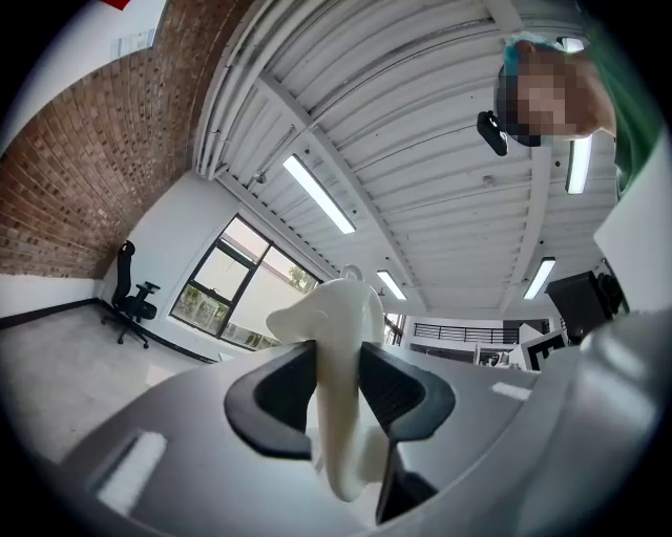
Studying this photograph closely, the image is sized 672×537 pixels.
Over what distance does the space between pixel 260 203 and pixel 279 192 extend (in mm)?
584

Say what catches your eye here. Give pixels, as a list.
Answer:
- soap dish (340,357)

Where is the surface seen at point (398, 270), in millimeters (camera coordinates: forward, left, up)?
(3001, -1323, -77)

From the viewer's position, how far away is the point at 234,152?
182.7 centimetres

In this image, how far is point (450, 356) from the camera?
6601 mm

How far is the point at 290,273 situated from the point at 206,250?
5.840ft

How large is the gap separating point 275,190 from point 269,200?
1.154ft

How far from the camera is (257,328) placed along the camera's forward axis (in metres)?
2.868

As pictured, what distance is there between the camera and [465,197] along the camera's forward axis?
4.355 feet

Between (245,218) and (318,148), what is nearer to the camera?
(318,148)

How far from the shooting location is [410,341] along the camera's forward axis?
7.987m

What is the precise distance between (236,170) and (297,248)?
1826 mm

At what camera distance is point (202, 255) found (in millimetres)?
2091

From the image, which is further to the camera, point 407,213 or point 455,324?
point 455,324

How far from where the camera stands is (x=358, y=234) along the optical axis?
2.544m

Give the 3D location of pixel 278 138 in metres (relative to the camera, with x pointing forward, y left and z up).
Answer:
(1.524, 0.618, 1.499)

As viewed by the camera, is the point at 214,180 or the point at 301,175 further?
the point at 214,180

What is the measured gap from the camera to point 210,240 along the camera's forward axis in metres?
2.189
